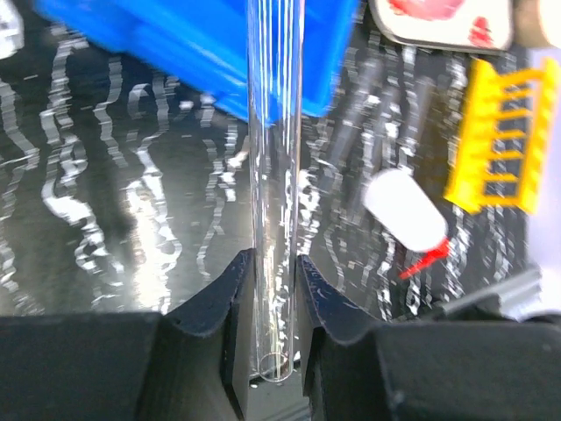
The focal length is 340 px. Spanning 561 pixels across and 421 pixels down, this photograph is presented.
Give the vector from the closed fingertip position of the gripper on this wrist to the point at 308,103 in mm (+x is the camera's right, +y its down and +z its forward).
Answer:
(22, -102, 107)

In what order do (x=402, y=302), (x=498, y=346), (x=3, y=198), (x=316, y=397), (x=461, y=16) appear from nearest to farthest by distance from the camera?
(x=498, y=346) < (x=316, y=397) < (x=3, y=198) < (x=402, y=302) < (x=461, y=16)

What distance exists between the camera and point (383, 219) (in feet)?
1.299

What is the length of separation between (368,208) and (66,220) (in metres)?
0.299

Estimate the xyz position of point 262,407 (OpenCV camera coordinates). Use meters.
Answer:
(-0.020, 0.197, 0.346)

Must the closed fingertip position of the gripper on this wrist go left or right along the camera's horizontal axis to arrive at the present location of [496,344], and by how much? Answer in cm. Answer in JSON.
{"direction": "right", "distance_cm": 2.3}

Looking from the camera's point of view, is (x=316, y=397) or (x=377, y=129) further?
(x=377, y=129)

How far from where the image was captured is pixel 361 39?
0.398m

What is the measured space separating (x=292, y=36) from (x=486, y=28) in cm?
60.8

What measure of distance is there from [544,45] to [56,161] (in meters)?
0.761

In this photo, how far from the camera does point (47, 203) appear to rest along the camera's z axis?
0.776 ft

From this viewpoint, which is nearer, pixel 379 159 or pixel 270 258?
pixel 270 258

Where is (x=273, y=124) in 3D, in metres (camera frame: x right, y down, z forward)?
(-0.003, -0.030, 0.114)

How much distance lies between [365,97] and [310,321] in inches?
14.74

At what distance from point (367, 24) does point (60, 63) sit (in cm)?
32.8

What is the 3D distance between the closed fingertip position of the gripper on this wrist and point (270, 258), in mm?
14

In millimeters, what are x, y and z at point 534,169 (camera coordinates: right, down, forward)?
(354, -62, 474)

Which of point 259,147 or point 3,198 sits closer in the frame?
point 259,147

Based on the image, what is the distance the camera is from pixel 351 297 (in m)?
0.414

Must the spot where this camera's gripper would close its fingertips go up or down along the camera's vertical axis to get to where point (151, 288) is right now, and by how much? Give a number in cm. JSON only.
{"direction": "down", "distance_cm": 4.2}

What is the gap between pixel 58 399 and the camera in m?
0.029

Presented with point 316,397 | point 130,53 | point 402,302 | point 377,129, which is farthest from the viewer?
point 402,302

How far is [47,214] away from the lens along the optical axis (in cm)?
23.7

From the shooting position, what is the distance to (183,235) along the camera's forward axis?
0.293 meters

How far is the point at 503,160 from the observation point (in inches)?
24.19

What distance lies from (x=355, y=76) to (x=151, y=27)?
0.840 ft

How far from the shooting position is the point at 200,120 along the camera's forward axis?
295 mm
